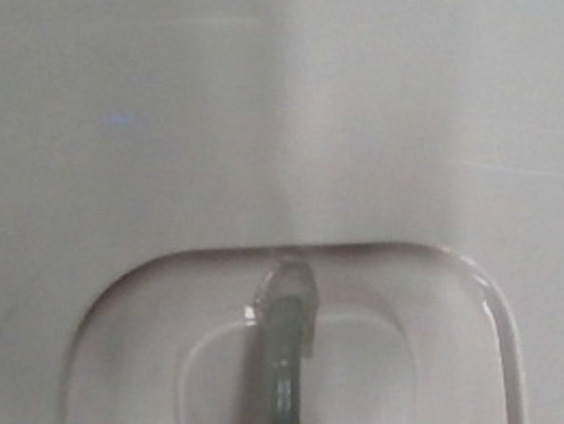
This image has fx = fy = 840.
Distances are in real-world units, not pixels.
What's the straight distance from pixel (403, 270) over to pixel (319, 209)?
approx 2.4 centimeters

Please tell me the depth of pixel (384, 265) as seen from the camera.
17.6 centimeters from the camera.

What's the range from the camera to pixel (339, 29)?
Depth: 16.2 centimeters.

